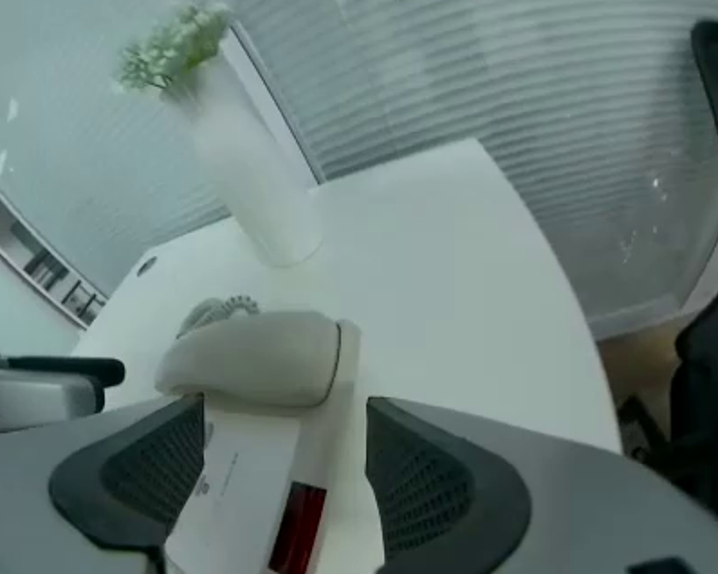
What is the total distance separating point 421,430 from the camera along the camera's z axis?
0.271 feet

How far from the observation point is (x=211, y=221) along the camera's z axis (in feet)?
1.710

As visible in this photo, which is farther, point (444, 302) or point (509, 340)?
point (444, 302)

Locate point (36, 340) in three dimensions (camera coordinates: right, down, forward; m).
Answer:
(-1.827, 0.389, 0.890)

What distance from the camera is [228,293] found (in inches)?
12.24

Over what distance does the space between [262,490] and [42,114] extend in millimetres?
815

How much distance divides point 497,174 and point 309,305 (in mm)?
240

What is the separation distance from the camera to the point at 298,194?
0.883 ft

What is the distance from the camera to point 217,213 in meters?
0.507

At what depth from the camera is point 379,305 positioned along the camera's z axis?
0.228 metres

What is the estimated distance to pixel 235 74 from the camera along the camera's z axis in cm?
18.4

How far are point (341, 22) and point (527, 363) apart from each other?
42.6cm

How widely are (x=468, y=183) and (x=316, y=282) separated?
0.640ft

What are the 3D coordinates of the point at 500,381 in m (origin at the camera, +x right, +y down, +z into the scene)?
(0.086, 0.056, 0.161)

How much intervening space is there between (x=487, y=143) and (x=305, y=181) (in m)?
0.298

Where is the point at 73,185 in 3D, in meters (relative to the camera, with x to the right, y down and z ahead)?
(-0.707, -0.253, 0.415)

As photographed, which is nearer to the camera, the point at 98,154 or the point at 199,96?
the point at 199,96

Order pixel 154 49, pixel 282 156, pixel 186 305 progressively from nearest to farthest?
pixel 154 49
pixel 282 156
pixel 186 305

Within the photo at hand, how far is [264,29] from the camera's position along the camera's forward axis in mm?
267

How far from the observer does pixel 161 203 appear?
480mm

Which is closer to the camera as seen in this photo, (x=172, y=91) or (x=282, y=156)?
(x=172, y=91)

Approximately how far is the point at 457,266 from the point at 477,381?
94 millimetres

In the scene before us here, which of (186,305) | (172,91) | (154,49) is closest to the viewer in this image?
(154,49)
